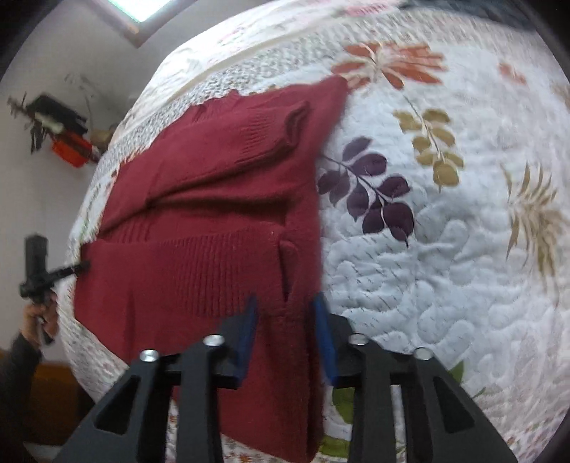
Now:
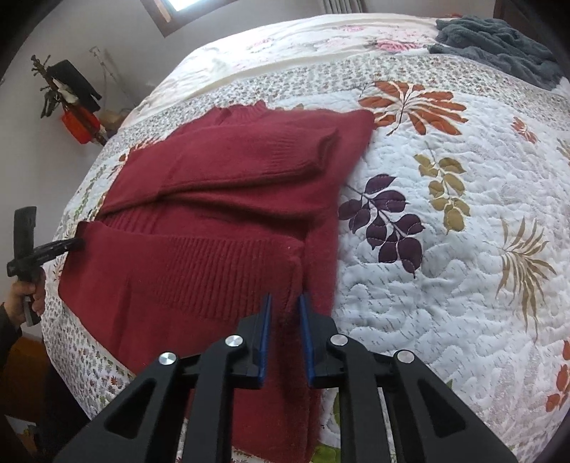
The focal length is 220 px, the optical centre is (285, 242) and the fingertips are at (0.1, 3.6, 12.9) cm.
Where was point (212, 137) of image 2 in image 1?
[190, 135]
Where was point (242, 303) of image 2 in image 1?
[228, 296]
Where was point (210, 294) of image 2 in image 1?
[199, 292]
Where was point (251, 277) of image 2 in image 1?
[234, 269]
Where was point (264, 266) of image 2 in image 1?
[244, 256]
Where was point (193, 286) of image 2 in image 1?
[184, 287]
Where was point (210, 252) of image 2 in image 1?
[195, 249]
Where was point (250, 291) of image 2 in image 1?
[234, 283]
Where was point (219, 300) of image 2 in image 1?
[208, 296]
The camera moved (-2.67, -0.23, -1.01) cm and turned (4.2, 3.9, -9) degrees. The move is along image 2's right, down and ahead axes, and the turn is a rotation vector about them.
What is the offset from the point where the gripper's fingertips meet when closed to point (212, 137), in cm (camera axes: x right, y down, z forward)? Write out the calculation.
Match in image 1: (190, 135)
Lens distortion: too large to triangulate
Depth by eye ≈ 28.1 cm
Right of the camera ≈ -10.5 cm
Down from the camera ≈ -15.2 cm
From the fingertips = (right, down, depth) - fingertips = (-10.5, -15.2, 28.1) - (0.1, 3.6, 12.9) = (-10.6, -18.8, 15.2) cm
If I closed now, would that point be between the fingertips? no
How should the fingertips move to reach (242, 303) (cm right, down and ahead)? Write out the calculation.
Match in image 1: (228, 296)
Lens distortion: small
Corrected for the turn = (228, 296) rotated by (-4.2, -3.9, 9) degrees = (201, 303)
Disparity in x = 201 - 242 = -41 px
Pixels from centre = 201 - 285 = -84 px
Depth = (focal length × move right - pixels from centre × move ahead) / disparity = (220 × (-2.67) - (-84) × (-1.01)) / (-41) = (-587.4 - 84.84) / (-41) = -672.24 / (-41) = 16.4 cm
Right of the camera ≈ -3.4 cm
Down from the camera ≈ 4.7 cm
From the fingertips = (right, down, depth) - fingertips = (-3.4, 4.7, 16.4) - (0.1, 3.6, 12.9) = (-3.5, 1.1, 3.5) cm
If I closed now, would that point be between the fingertips? no
